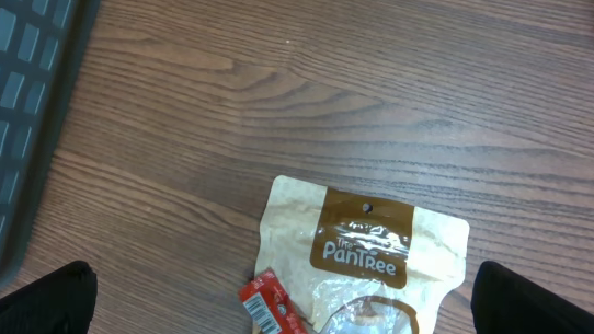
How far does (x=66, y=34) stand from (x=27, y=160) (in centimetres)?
11.0

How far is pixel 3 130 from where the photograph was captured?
0.244 meters

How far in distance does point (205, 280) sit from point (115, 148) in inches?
5.64

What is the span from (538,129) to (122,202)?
349mm

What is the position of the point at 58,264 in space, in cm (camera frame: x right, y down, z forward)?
(-21.6, 8.8, 31.1)

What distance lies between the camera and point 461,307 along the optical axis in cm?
9.5

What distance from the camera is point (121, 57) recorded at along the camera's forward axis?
31.8cm

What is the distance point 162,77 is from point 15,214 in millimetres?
168

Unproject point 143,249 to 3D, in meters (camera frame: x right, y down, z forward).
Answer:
(-0.135, 0.072, 0.305)

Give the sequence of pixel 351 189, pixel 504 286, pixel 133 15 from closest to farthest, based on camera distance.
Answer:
pixel 504 286, pixel 351 189, pixel 133 15

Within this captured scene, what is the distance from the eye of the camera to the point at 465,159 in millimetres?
287

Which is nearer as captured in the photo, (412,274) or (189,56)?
(412,274)

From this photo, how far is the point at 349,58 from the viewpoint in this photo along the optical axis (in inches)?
11.81

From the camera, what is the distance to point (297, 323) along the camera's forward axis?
0.270 m

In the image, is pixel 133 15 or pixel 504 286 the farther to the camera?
pixel 133 15

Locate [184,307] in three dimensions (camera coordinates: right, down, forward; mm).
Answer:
(-95, 119, 299)

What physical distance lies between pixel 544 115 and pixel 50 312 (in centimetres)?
33.0

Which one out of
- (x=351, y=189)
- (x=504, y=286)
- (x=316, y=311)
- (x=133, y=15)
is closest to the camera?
(x=504, y=286)

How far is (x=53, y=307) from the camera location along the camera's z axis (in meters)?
0.075

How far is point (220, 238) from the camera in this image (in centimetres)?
30.0

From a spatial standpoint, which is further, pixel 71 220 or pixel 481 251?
pixel 71 220

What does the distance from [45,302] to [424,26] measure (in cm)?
31.0

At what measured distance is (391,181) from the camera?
29.1 cm
